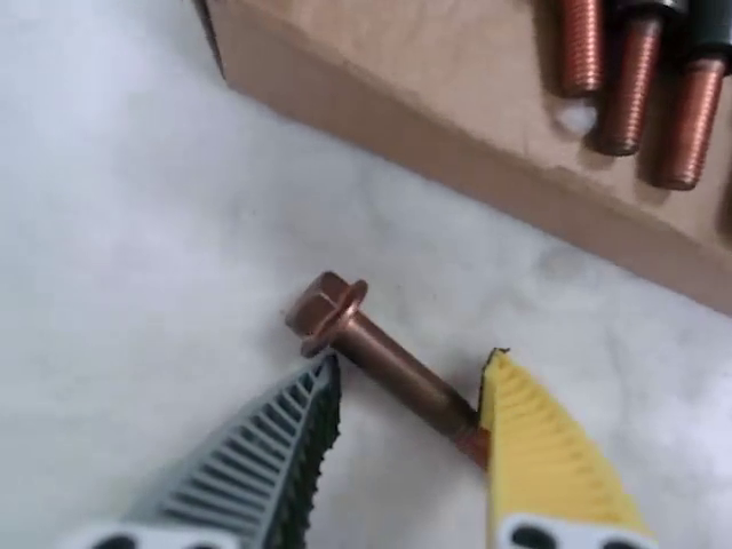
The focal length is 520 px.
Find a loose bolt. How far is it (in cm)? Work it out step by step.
Location: (383, 355)
Opposite edges: (299, 296), (469, 403)
Size in the image = sqrt((469 - 299)^2 + (403 - 296)^2) = 201 px
True size: about 5.1 cm
Depth = focal length * true size / size in the image = 520 * 5.1 / 201 = 13.2 cm
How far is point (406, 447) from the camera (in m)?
0.139
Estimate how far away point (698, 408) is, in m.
0.159
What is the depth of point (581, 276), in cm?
15.6
